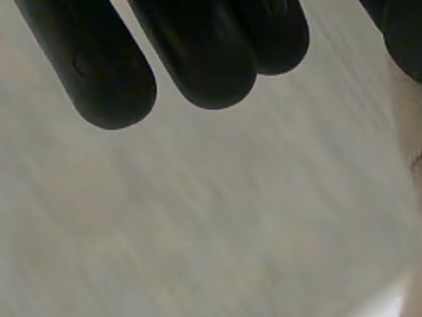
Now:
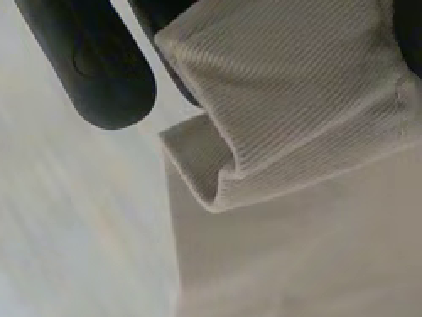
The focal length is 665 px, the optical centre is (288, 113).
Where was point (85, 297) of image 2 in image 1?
out of view
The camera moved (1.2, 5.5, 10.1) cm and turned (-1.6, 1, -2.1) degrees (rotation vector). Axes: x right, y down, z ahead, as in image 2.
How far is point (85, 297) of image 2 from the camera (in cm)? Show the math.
Match in image 1: out of view, so can't triangulate
Depth ~ 59.5 cm
